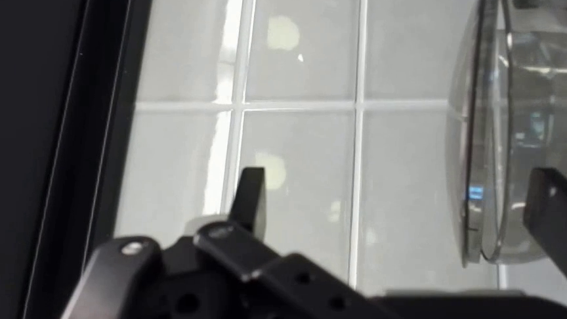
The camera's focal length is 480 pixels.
[request] Along the viewing direction, how far away is point x=349, y=19? A rough figure will do. Reply in plain English.
[reply] It's 41 centimetres away.
[request] please estimate depth for point x=389, y=14
A rough figure will do. Reply in plain English.
[reply] It's about 40 centimetres away.
[request] Say the depth of point x=176, y=317. A rough figure will do. Reply in plain English.
[reply] The camera is 12 centimetres from point x=176, y=317.
[request] Which one is closer up, point x=516, y=12 or point x=409, y=248? Reply in plain English.
[reply] Point x=516, y=12 is closer to the camera.
[request] Next, the distance between point x=516, y=12 and point x=409, y=248. A rough figure will do. Reply in plain English.
[reply] About 21 centimetres, straight-line.
[request] Estimate the distance between the camera and point x=513, y=214. A rough figure will do. Reply in plain English.
[reply] Around 18 centimetres.
[request] What's the depth of point x=533, y=72 in this frame? A rough figure will do. Reply in plain English.
[reply] That's 18 centimetres.
